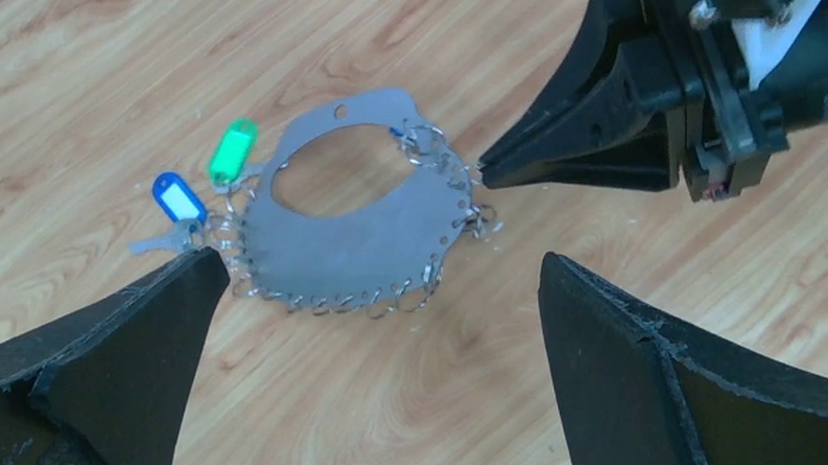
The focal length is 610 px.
Compared with the fingertips, the green tag located at [231, 150] sits off to the side by 97 millimeters left.
Along the camera's viewing axis, the blue tag located at [175, 197] is 400 millimeters out.
To be level with the small silvery key, the gripper must still advance 145 millimeters.
Relative to the gripper, the small silvery key is on the left.
In this image, the depth of the green tag located at [231, 150] is roughly 407 millimeters.
To be in line with the blue tag located at [175, 197], the fingertips should slide 132 millimeters left.
